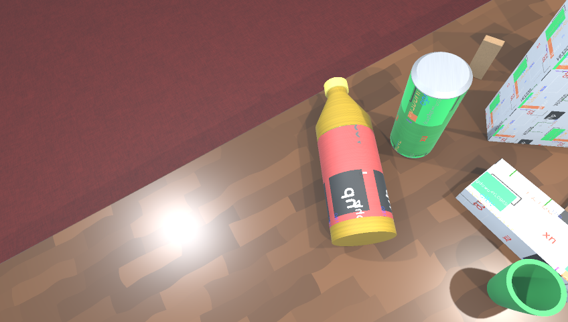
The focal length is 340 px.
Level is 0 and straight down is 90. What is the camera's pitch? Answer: Approx. 65°.
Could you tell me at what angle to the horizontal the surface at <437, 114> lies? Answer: Approx. 90°.
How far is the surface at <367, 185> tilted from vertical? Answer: Approx. 73°.
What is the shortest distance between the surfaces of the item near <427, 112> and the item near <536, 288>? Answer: Approx. 139 millimetres.
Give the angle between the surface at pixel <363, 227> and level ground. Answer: Approx. 4°.
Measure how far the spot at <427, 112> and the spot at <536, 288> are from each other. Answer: Approx. 192 millimetres.
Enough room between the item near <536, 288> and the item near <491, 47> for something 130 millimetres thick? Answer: Yes.
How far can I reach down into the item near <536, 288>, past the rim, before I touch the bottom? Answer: Approx. 58 millimetres.
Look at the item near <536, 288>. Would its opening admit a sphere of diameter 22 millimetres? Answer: Yes.
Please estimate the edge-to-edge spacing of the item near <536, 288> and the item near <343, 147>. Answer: Approx. 95 millimetres.
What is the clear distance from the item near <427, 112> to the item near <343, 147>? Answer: Approx. 25 millimetres.
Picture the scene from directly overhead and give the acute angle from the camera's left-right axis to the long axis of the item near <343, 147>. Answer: Approx. 85°.
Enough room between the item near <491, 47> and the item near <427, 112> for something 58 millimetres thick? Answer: Yes.
